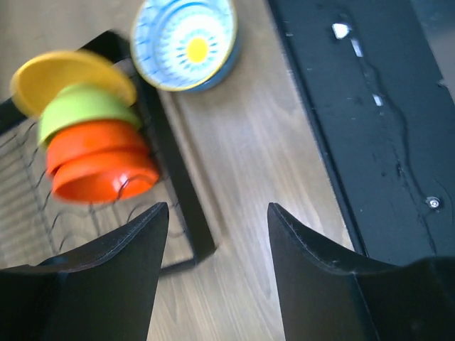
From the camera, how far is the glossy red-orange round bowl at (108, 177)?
13.6 inches
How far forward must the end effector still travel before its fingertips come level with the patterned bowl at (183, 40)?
10.3 inches
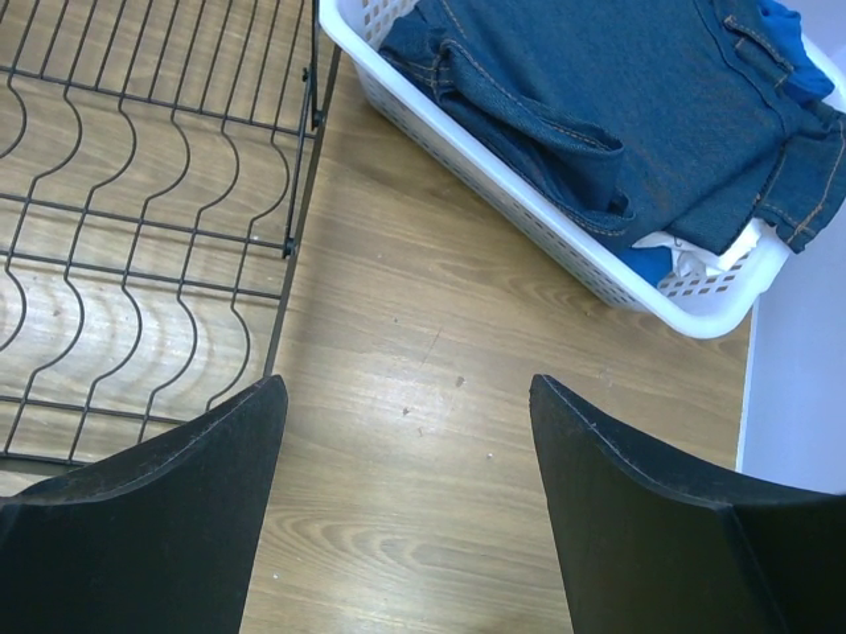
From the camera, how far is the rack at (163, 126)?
15.2 inches
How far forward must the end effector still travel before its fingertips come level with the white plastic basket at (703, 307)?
5.7 inches
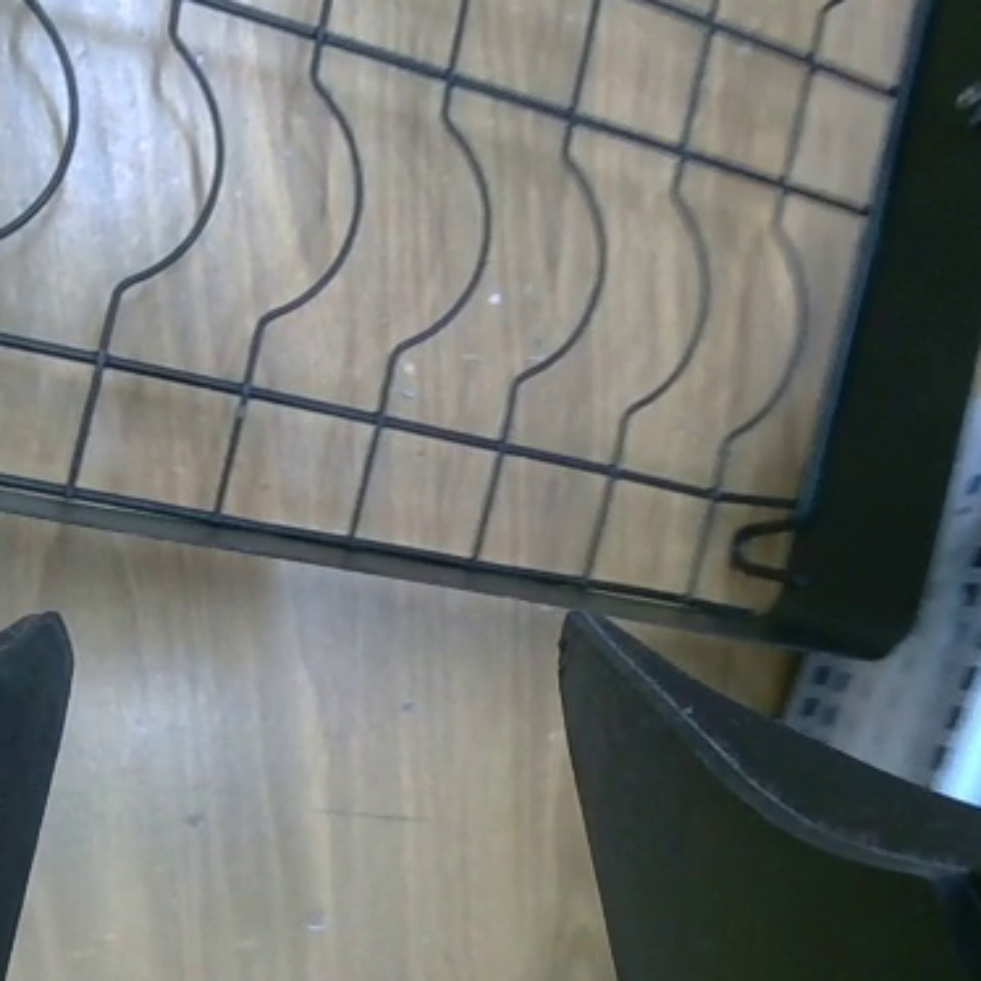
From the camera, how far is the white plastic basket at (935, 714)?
10.1 inches
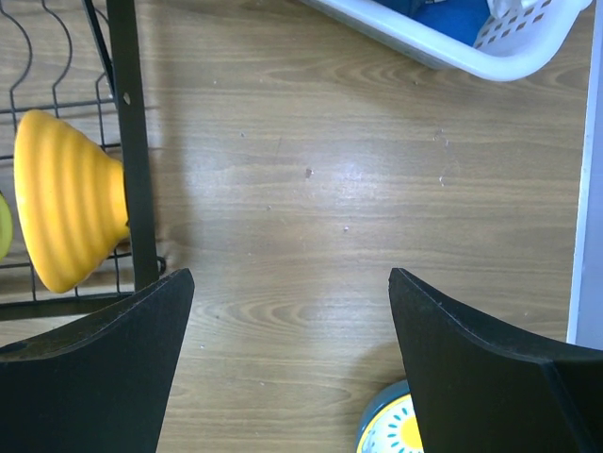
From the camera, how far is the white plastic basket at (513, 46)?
9.2 inches
